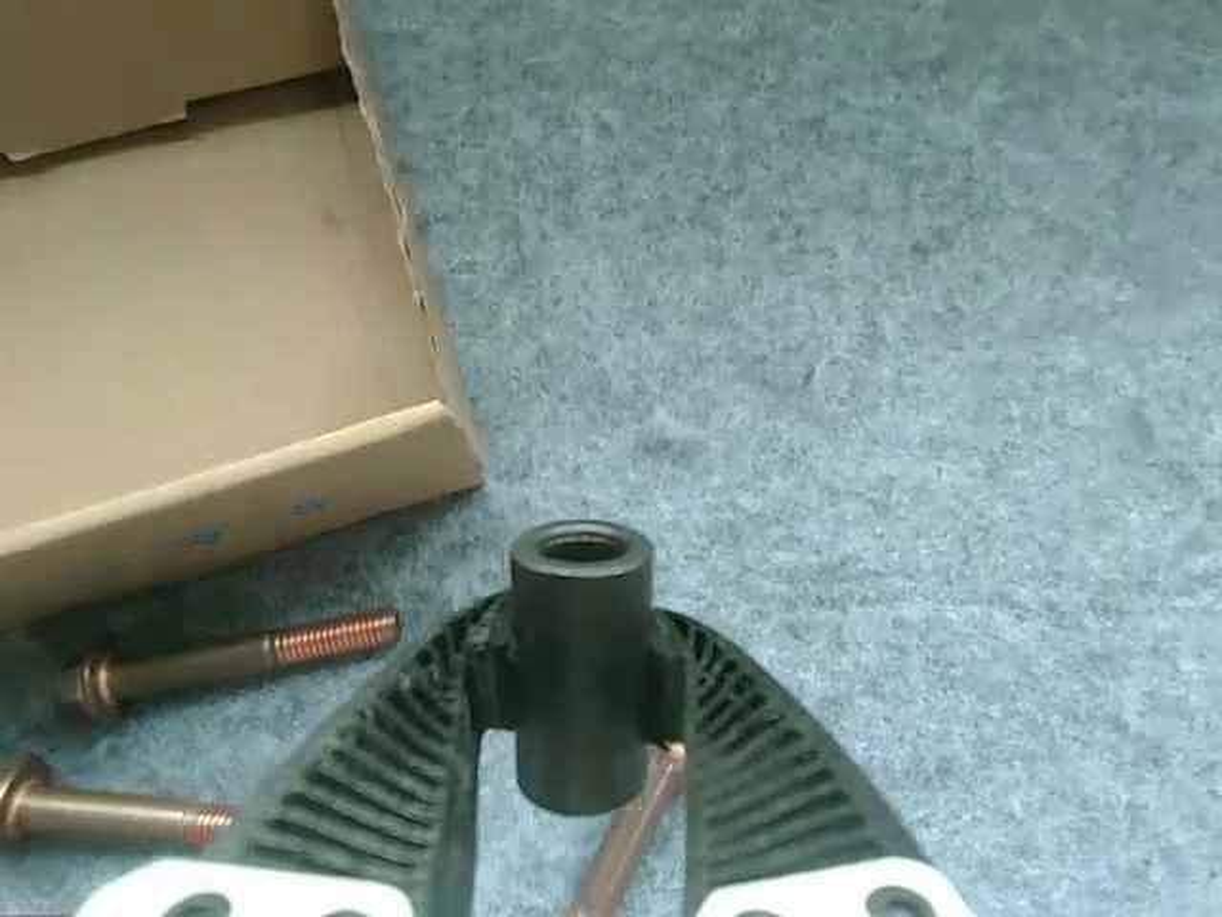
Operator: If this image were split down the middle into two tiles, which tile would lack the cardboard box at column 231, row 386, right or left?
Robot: right
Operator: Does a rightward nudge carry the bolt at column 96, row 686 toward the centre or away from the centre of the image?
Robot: toward the centre
